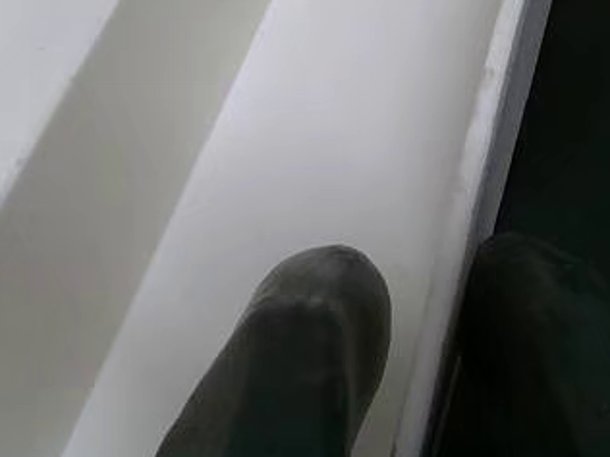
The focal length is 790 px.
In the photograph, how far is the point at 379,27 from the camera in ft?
0.595

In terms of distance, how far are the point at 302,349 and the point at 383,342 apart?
0.015 m

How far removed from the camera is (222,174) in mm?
169

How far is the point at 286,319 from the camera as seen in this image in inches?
2.99

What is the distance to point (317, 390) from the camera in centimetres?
6.3

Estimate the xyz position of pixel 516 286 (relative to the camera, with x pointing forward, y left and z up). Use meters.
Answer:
(0.076, -0.021, -0.006)

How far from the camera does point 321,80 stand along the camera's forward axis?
17.9 centimetres

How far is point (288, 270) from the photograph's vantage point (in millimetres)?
89

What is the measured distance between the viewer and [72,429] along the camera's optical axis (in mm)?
143

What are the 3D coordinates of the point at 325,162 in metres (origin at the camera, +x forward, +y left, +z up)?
(0.165, -0.004, 0.014)

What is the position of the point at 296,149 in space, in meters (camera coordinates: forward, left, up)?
(0.169, 0.002, 0.017)

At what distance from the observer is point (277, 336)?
7.4 centimetres

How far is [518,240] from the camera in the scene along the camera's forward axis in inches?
3.37
